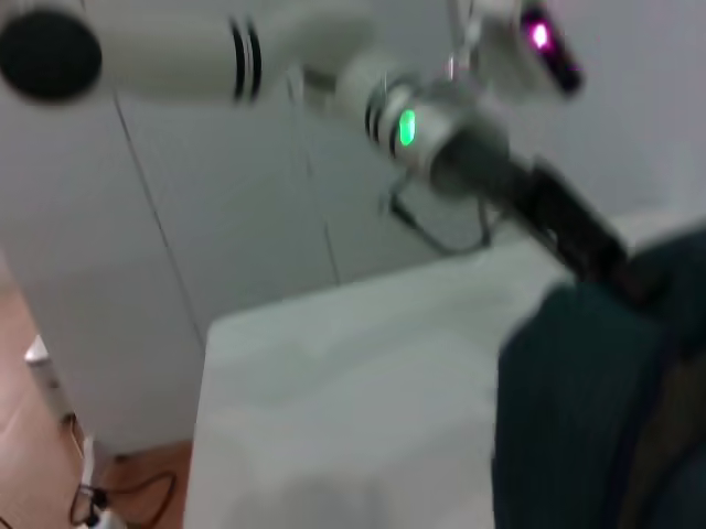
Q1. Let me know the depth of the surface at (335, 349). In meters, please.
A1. The surface at (335, 349) sits about 0.671 meters away.

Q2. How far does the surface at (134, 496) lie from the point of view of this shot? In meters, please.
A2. About 1.574 meters from the camera.

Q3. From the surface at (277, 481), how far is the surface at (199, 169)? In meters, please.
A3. About 1.063 meters.

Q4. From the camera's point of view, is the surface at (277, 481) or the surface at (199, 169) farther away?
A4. I think the surface at (199, 169).

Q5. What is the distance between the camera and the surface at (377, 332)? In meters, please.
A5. 0.691 meters from the camera.

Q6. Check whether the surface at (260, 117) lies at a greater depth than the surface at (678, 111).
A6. yes

